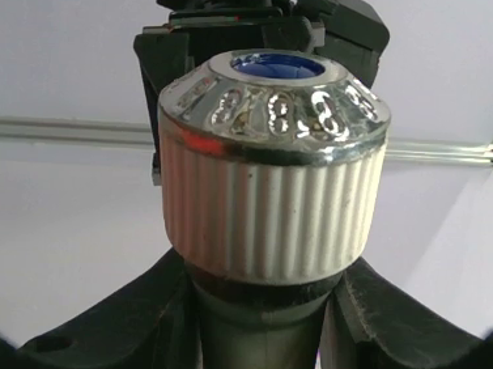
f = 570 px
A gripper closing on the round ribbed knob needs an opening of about 4 cm.
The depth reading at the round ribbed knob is 9 cm.
